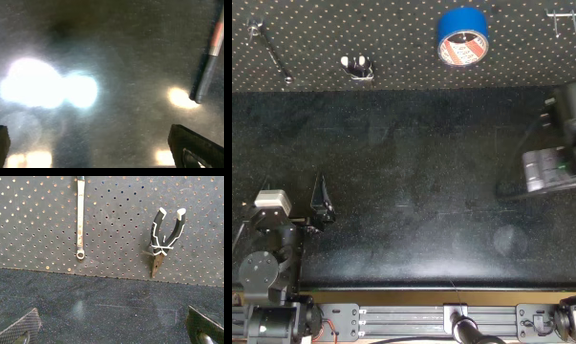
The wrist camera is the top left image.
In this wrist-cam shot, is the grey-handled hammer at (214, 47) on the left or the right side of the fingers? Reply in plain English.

The grey-handled hammer at (214, 47)? right.

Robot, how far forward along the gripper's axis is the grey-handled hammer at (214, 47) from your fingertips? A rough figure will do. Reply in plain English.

That'd be 188 millimetres.

